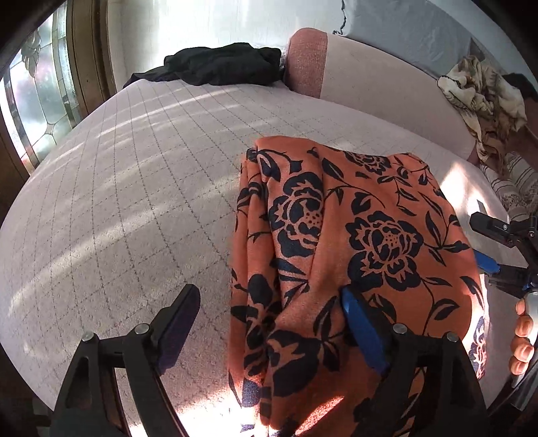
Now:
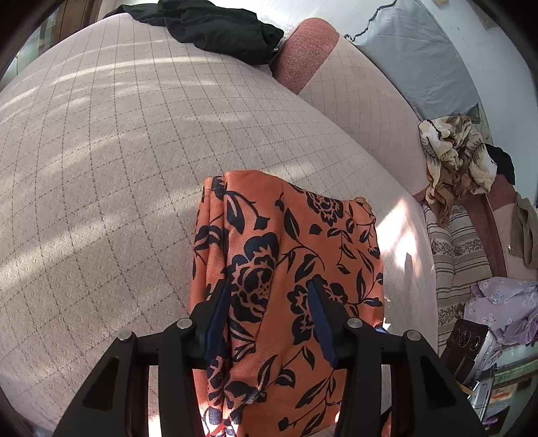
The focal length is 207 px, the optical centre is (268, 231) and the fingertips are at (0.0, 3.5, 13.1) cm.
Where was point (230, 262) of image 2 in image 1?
[272, 204]
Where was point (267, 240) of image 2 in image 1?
[305, 177]
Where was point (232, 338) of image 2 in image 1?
[280, 281]
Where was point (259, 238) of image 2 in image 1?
[295, 177]
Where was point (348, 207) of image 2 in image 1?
[394, 159]
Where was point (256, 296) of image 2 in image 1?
[304, 225]
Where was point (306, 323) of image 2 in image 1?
[369, 264]
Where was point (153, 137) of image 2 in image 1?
[192, 148]
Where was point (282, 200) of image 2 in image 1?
[316, 151]
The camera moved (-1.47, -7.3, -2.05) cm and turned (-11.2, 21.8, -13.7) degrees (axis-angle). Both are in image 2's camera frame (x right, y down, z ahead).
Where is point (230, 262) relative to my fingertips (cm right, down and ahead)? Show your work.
Match in image 1: (272, 204)
Lens distortion: small
Corrected for the turn = (272, 204) rotated by (11.2, -21.8, 13.7) degrees = (201, 150)
Shift in y = 150 - 262 = -112 px
Pixels from centre = 150 - 231 = -81 px
Depth = (focal length * move down - pixels from centre * move ahead) / shift = (207 * (-7.3) - (-81) * (-2.05)) / (-112) = (-1511.1 - 166.05) / (-112) = -1677.15 / (-112) = 15.0 cm
Right of the camera = (x - centre x) * depth / focal length = (230 - 268) * 15.0 / 207 = -2.8 cm
Down from the camera = (y - centre y) * depth / focal length = (262 - 231) * 15.0 / 207 = 2.2 cm
From the fingertips = (right, down, depth) - fingertips = (-2.8, 2.2, 15.0) - (0.0, 3.5, 13.1) = (-2.8, -1.3, 1.9) cm
Would the fingertips close on that exact spot? no
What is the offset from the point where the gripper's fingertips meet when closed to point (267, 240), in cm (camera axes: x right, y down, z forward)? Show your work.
Match in image 1: (305, 177)
Lens distortion: small
Corrected for the turn = (305, 177) rotated by (11.2, -21.8, 13.7) degrees = (243, 133)
Shift in y = 133 - 240 = -107 px
Pixels from centre = 133 - 231 = -98 px
Depth = (focal length * move down - pixels from centre * move ahead) / shift = (207 * (-7.3) - (-98) * (-2.05)) / (-107) = (-1511.1 - 200.9) / (-107) = -1712 / (-107) = 16.0 cm
Right of the camera = (x - centre x) * depth / focal length = (267 - 268) * 16.0 / 207 = -0.1 cm
Down from the camera = (y - centre y) * depth / focal length = (240 - 231) * 16.0 / 207 = 0.7 cm
From the fingertips = (right, down, depth) - fingertips = (-0.1, 0.7, 16.0) - (0.0, 3.5, 13.1) = (-0.1, -2.8, 2.9) cm
Would the fingertips close on that exact spot? no
